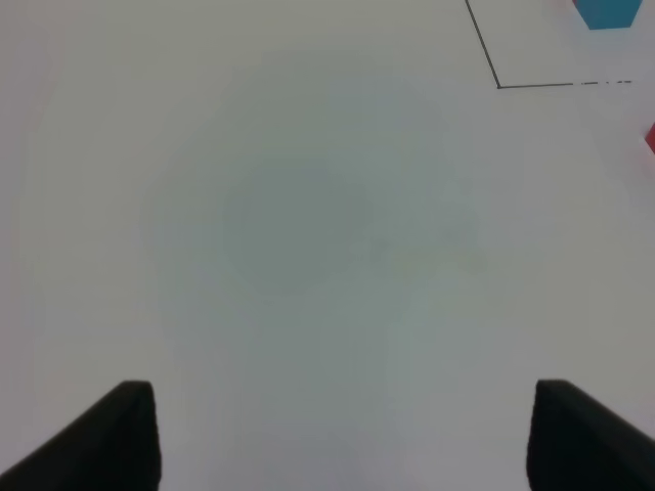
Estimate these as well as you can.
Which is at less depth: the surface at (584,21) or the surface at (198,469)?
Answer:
the surface at (198,469)
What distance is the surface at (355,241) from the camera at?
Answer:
about 0.427 meters
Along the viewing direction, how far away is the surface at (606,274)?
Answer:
about 0.421 meters
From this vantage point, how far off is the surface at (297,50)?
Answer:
about 0.542 meters
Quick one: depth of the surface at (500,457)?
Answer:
about 0.097 meters
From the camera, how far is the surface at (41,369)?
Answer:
about 0.360 meters
